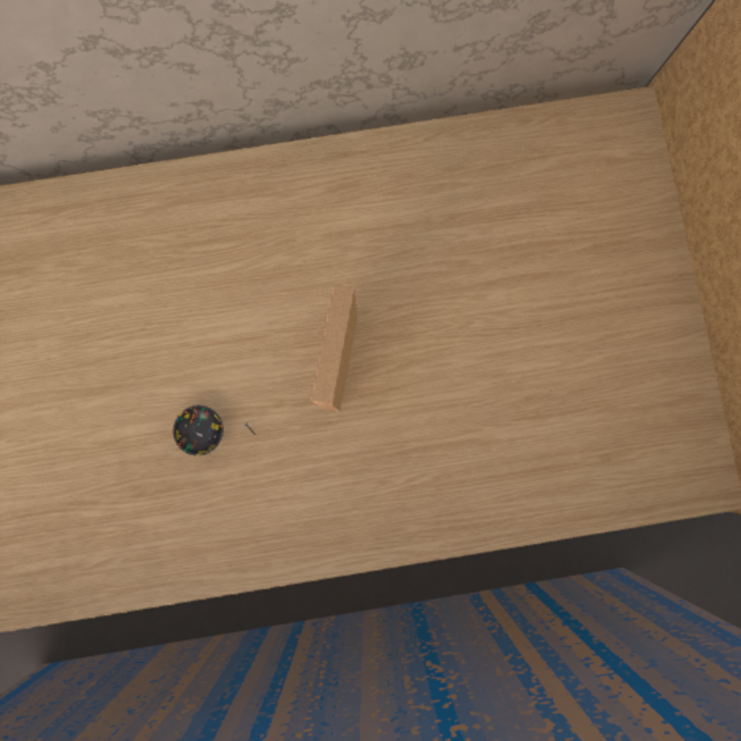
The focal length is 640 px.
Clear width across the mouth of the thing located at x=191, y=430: 76 millimeters
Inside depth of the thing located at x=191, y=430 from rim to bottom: 18 millimeters
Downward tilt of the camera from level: 84 deg
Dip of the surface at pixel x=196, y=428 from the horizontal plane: 2 deg
